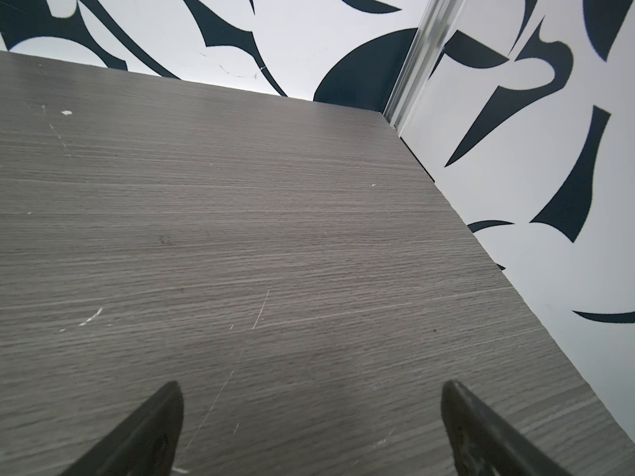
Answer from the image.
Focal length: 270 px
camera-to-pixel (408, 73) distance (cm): 42
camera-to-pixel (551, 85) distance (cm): 27
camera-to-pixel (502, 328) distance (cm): 22
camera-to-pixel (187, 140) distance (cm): 28
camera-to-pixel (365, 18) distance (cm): 37
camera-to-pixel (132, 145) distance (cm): 25
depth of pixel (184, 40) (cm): 35
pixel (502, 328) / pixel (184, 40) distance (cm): 47
